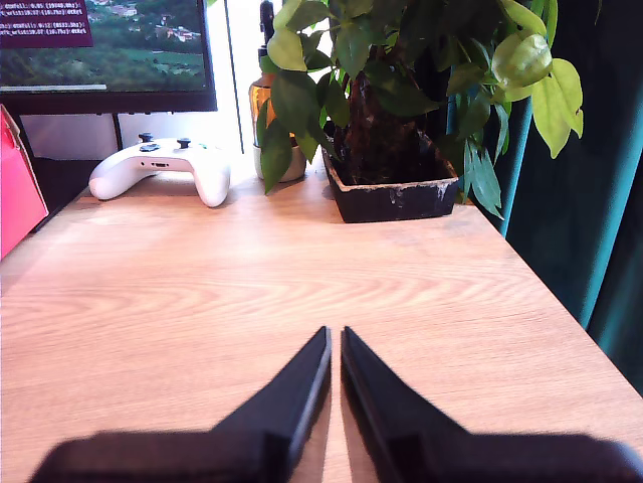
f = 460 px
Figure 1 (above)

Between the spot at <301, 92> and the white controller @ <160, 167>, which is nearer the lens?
the spot at <301, 92>
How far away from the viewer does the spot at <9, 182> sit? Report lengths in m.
0.404 m
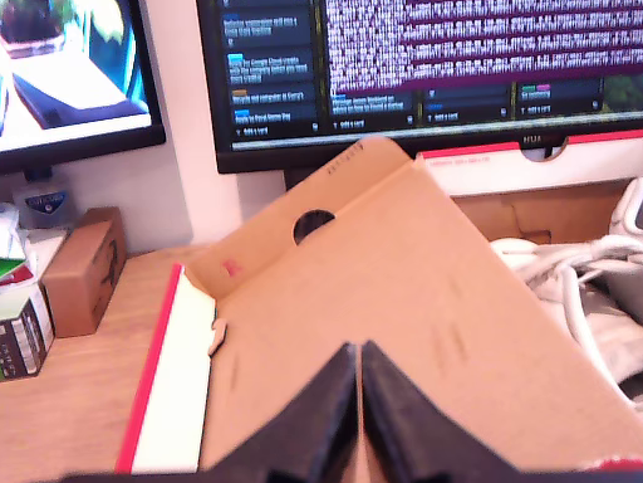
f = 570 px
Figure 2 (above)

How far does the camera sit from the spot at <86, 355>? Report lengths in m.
0.439 m
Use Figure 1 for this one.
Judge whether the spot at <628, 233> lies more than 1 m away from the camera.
nope
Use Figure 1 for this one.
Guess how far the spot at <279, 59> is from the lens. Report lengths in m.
0.418 m
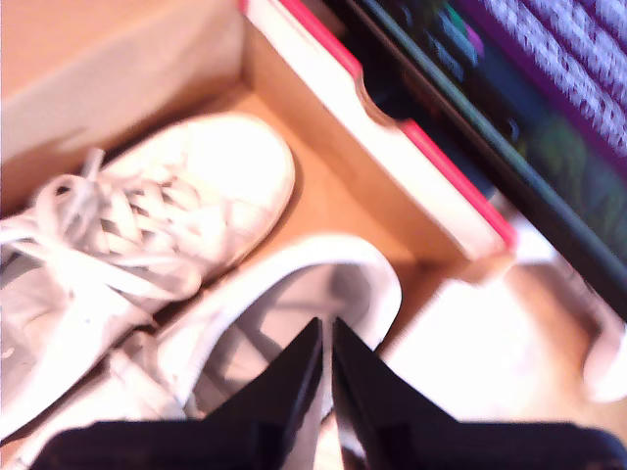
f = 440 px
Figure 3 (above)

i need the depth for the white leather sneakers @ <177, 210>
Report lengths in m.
0.239 m
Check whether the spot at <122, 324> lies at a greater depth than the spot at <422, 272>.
nope
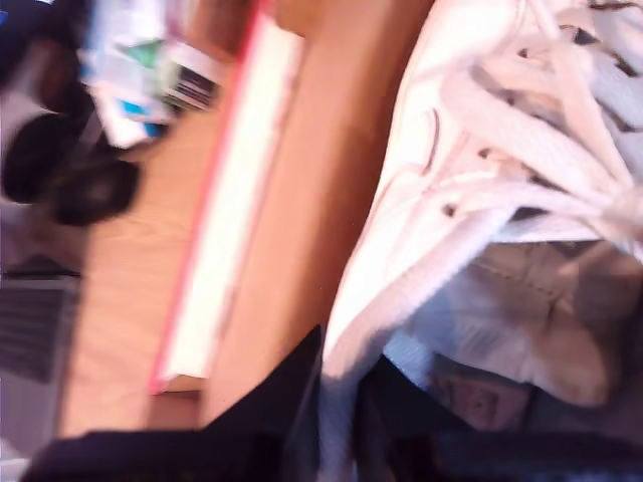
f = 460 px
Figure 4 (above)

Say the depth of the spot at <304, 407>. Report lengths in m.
0.088 m
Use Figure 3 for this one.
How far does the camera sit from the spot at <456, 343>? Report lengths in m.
0.343 m
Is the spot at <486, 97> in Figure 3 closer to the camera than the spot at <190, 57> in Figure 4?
yep
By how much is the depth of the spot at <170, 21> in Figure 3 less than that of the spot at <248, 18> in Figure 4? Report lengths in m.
0.220 m
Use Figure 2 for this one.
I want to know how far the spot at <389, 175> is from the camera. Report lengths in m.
0.466 m
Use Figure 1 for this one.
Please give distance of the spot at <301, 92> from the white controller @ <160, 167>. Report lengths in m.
0.187 m
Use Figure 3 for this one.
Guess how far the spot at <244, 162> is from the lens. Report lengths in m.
0.275 m
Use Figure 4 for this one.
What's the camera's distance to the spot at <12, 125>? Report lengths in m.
0.628 m
